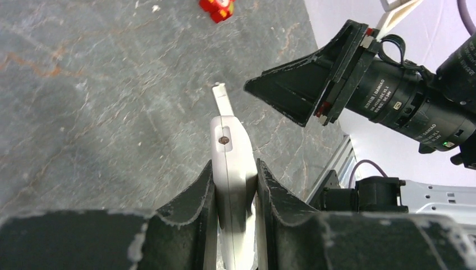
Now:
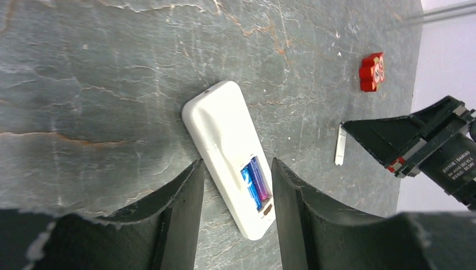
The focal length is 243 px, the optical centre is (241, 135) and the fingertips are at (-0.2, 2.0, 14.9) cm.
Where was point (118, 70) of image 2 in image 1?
out of view
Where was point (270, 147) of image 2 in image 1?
[117, 171]
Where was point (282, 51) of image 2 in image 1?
[55, 70]
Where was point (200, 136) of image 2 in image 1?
out of view
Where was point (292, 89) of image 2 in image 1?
[106, 96]
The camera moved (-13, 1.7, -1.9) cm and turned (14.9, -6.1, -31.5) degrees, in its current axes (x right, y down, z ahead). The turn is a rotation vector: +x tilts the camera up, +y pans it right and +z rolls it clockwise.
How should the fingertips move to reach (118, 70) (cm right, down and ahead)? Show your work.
In image 1: out of view, so can't triangulate
Depth by eye ~ 13.2 cm
Right of the camera = (x - centre x) * depth / focal length = (118 - 241) * 13.2 / 243 = -6.7 cm
Down from the camera = (y - centre y) * depth / focal length = (70 - 135) * 13.2 / 243 = -3.5 cm
From the fingertips = (right, down, depth) - fingertips = (-6.7, -3.5, 13.2) - (-0.2, 2.0, 14.9) = (-6.5, -5.5, -1.7) cm
Would closing now pinch that exact spot? no
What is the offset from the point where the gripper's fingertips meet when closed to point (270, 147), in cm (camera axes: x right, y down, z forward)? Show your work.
In image 1: (117, 171)
Lens distortion: small
With the camera's turn undone = (117, 171) rotated by (-14.9, 6.1, 31.5) degrees = (126, 168)
Shift in x = 126 - 270 = -144 px
Pixels from centre = 126 - 241 = -115 px
Depth = (focal length * move right - pixels from centre * move ahead) / shift = (243 * (-13) - (-115) * (-1.9)) / (-144) = (-3159 - 218.5) / (-144) = -3377.5 / (-144) = 23.5 cm
Right of the camera = (x - centre x) * depth / focal length = (270 - 241) * 23.5 / 243 = 2.8 cm
Down from the camera = (y - centre y) * depth / focal length = (147 - 135) * 23.5 / 243 = 1.2 cm
From the fingertips = (right, down, depth) - fingertips = (2.8, 1.2, 23.5) - (-0.2, 2.0, 14.9) = (3.0, -0.8, 8.6) cm
Would closing now pinch that exact spot? no
